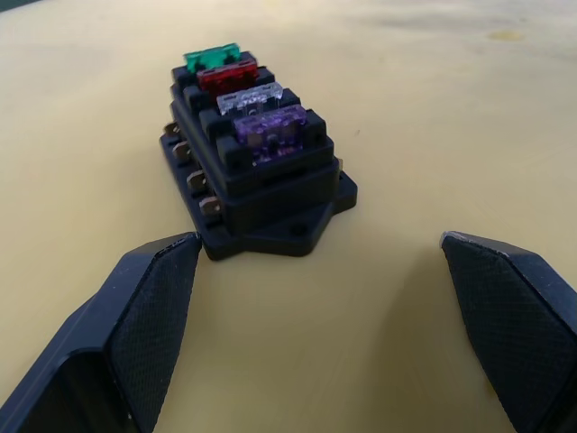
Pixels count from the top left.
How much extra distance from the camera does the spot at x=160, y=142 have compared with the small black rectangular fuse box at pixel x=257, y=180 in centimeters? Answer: 4.4 centimeters.
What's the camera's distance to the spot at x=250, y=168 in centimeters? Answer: 9.9 centimeters.
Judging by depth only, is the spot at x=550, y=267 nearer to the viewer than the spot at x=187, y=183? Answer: Yes.
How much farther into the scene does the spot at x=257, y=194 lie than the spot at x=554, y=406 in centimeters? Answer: 4.1 centimeters.
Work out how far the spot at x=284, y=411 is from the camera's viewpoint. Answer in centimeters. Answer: 7.7 centimeters.
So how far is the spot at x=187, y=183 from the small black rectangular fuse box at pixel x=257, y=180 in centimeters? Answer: 3.6 centimeters.
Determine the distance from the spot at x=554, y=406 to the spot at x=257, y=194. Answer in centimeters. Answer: 7.7 centimeters.
